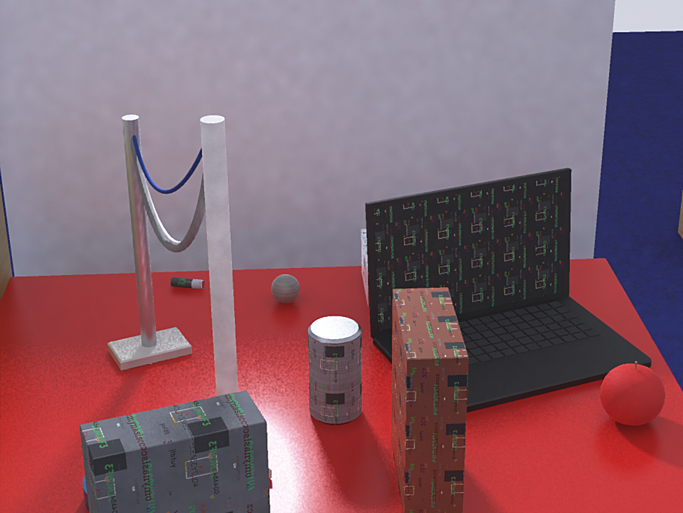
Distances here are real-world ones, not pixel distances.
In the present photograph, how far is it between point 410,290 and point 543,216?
16.81 inches

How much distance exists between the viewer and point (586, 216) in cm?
207.2

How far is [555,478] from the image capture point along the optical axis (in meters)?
1.443

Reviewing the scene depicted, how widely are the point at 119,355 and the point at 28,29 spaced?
549 mm

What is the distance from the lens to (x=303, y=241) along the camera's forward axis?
2.063 m

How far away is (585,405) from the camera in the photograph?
5.200ft

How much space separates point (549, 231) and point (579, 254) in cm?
32.7

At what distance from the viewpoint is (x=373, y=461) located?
1477 mm

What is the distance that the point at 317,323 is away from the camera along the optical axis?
1.534m

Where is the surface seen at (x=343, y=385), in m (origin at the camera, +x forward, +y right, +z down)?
(1.522, 0.003, 0.158)

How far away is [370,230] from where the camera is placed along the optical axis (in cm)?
167.6

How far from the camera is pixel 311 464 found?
4.828ft

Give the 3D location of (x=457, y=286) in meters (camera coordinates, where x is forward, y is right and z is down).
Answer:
(1.757, 0.164, 0.042)

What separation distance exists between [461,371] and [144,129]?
0.867 meters

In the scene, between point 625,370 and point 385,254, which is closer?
point 625,370

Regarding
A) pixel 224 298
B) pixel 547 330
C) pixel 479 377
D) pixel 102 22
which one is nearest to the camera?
pixel 224 298

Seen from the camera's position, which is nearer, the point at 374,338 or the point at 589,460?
the point at 589,460
